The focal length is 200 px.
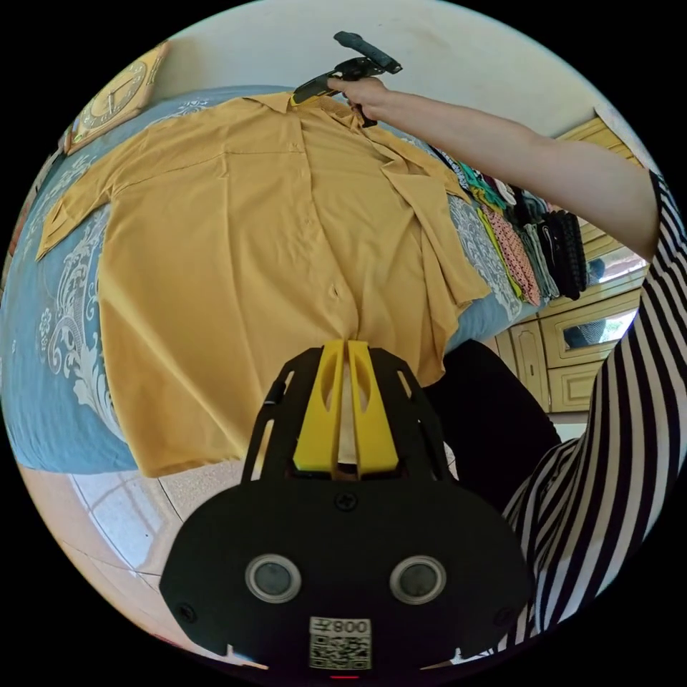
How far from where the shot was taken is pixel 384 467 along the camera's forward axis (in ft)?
0.201

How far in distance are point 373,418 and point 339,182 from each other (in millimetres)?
403

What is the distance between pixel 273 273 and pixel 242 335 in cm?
8.1

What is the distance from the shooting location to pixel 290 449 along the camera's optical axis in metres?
0.066

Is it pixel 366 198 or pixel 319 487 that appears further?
pixel 366 198

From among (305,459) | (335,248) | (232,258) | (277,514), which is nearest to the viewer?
(277,514)

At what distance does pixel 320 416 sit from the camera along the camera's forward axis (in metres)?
0.078

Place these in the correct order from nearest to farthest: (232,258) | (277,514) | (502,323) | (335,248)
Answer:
1. (277,514)
2. (232,258)
3. (335,248)
4. (502,323)

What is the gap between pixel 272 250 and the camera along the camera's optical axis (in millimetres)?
224

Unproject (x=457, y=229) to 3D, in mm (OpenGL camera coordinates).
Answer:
(319, 343, -458)

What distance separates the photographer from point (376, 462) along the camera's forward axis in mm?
62

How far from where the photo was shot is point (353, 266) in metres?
0.264

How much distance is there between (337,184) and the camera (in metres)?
0.292

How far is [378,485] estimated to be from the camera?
2.00 inches

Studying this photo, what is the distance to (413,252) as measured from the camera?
0.325m

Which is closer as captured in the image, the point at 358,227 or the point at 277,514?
the point at 277,514

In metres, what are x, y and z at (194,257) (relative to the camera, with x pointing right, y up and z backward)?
(-0.184, 0.113, -0.189)

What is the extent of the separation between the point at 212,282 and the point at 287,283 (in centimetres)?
8.9

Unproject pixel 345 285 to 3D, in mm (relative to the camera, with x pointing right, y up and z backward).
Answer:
(0, 80, -241)

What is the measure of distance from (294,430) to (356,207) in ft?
1.177

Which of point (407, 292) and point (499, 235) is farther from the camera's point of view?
point (499, 235)

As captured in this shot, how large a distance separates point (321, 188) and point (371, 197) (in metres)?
0.099

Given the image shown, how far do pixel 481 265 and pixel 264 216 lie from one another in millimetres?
556
